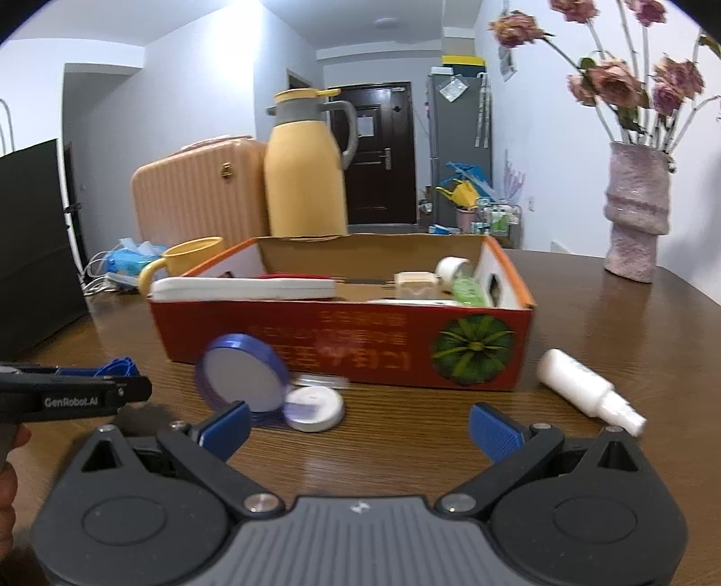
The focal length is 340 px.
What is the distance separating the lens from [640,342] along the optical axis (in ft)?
0.913

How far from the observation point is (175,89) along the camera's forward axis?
2233 mm

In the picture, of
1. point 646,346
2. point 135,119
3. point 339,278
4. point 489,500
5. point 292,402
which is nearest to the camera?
point 489,500

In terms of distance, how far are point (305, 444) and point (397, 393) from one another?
7.9 centimetres

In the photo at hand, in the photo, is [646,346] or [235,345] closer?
[235,345]

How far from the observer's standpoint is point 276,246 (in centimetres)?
46.3

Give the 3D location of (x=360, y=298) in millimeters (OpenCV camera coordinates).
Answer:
(-2, -34, 415)

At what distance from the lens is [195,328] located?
27.0 cm

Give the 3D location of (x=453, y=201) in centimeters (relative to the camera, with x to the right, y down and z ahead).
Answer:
(76.2, -103.2, 258.2)

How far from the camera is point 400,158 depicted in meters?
4.209

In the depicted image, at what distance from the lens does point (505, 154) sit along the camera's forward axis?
81.89 inches

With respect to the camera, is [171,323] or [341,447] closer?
[341,447]

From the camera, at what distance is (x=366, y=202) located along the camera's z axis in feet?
15.035

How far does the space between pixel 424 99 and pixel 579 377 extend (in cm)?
479.3

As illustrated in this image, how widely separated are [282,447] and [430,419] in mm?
101

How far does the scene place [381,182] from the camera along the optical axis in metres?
4.414

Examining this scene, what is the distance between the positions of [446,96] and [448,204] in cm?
102.9

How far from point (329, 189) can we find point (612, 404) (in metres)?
0.510

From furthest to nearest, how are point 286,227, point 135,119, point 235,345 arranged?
point 135,119 → point 286,227 → point 235,345

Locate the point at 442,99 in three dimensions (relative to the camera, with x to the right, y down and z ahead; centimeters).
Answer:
(71.4, -200.0, 242.2)

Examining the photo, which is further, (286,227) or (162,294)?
(286,227)

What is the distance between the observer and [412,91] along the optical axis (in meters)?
3.745

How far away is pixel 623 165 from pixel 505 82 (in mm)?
2067
